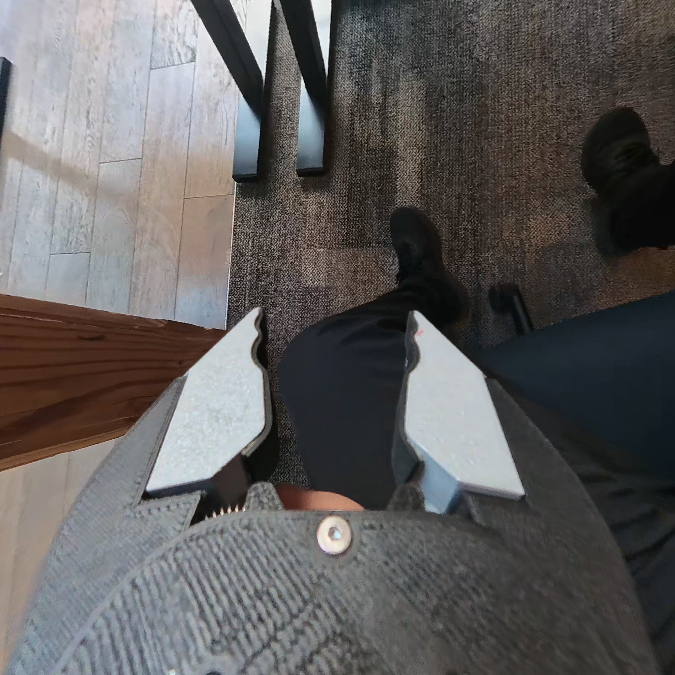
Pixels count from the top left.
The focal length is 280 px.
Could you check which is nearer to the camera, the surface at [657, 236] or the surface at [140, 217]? surface at [657, 236]
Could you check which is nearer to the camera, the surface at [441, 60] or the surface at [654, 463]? surface at [654, 463]
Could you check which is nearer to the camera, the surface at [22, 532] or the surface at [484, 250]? surface at [484, 250]
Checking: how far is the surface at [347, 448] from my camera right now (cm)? 20.8
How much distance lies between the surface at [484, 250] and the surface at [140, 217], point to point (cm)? 100.7
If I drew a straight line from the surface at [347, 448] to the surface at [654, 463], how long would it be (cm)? 19.2
